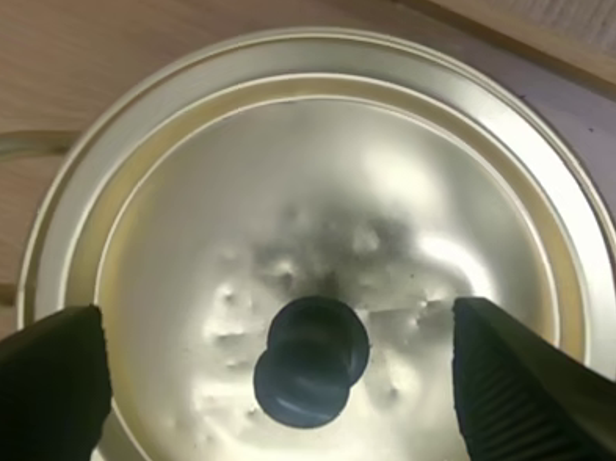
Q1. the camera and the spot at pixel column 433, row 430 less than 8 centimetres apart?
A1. No.

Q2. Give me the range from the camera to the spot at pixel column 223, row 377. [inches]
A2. 7.0

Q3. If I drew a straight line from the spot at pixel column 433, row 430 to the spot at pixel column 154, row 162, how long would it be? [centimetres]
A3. 10.8

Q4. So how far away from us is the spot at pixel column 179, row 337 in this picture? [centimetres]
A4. 17.9

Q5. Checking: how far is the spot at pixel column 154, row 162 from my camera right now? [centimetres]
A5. 16.9

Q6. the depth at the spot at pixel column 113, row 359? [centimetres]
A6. 18.5

